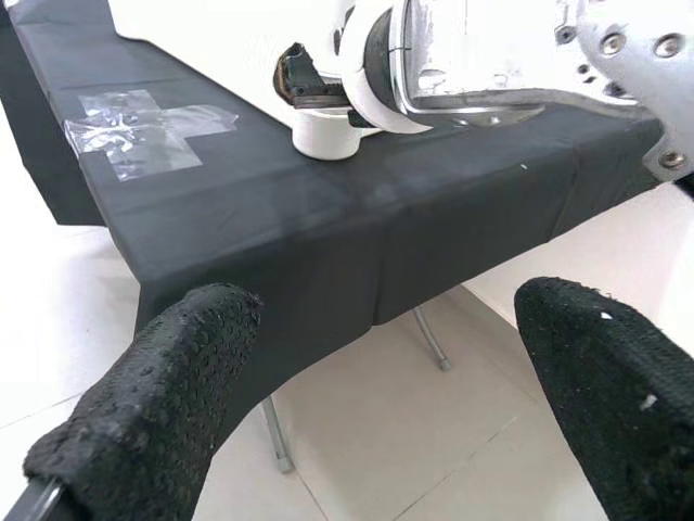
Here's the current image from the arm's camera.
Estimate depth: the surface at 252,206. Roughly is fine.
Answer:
about 30cm
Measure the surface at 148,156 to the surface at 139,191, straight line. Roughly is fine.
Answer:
about 5cm
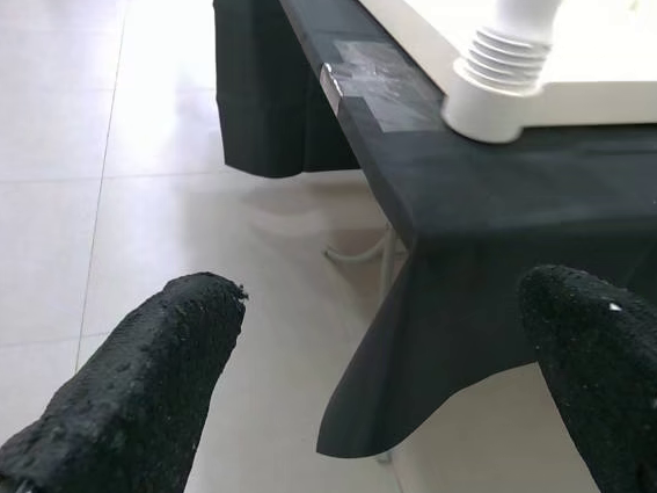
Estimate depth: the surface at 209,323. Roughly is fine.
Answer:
about 9cm
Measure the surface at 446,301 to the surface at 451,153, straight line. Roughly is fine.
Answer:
about 10cm
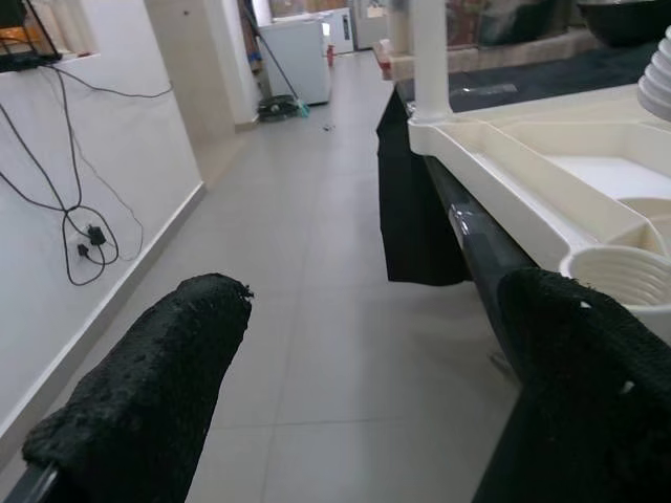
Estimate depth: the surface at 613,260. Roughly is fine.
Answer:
about 21cm
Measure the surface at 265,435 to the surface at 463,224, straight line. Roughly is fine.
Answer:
about 86cm
